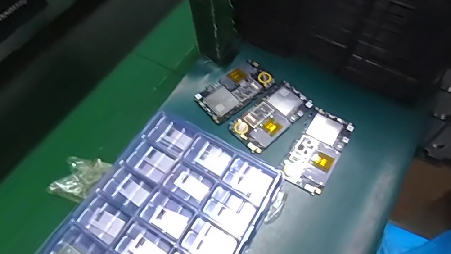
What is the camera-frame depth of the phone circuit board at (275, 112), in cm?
47.9
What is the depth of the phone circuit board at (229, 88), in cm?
50.3
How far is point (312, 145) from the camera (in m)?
0.439
